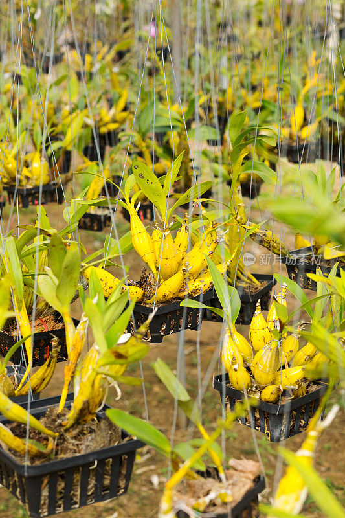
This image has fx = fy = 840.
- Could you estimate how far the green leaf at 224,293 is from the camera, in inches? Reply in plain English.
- Along the camera's viewing axis, the green leaf at 224,293 is 50.2 inches out.
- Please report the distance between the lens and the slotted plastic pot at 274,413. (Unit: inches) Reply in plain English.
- The slotted plastic pot at 274,413 sits 47.9 inches from the camera.
